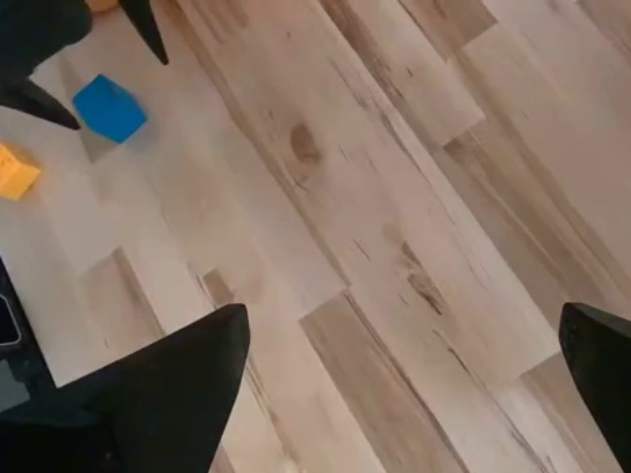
If this photo were rotated a quarter turn clockwise, which part would the blue block at <106, 106> end up in, bottom or top? top
To bring the small yellow block at <7, 170> within the gripper's grasp, should the gripper travel toward the camera image's right side? no
Would the left-right distance between the blue block at <106, 106> and the small yellow block at <7, 170> start shrinking if the blue block at <106, 106> rolled toward the left of the picture? yes
